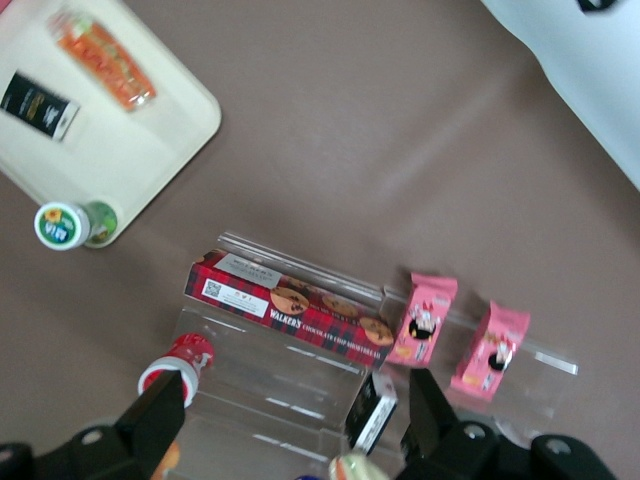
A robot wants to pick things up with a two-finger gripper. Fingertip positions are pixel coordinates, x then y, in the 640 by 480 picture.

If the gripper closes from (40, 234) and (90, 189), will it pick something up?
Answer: Yes

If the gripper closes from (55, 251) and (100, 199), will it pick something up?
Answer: Yes

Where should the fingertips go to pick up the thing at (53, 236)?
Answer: [[66, 193], [82, 253]]

